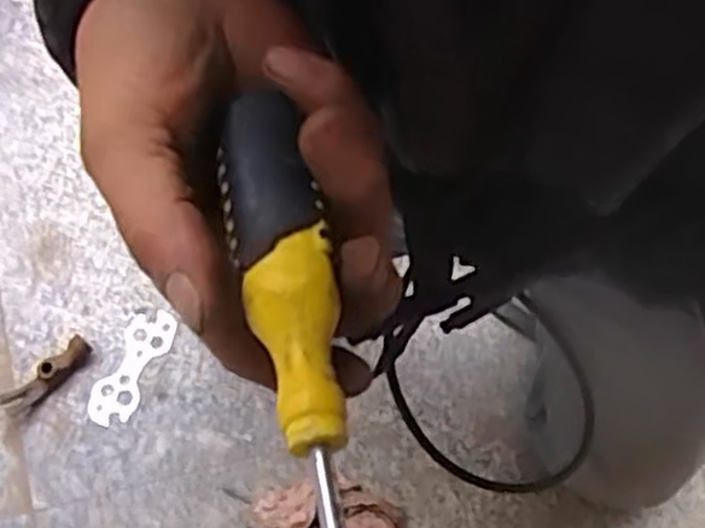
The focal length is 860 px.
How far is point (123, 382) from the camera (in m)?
0.862
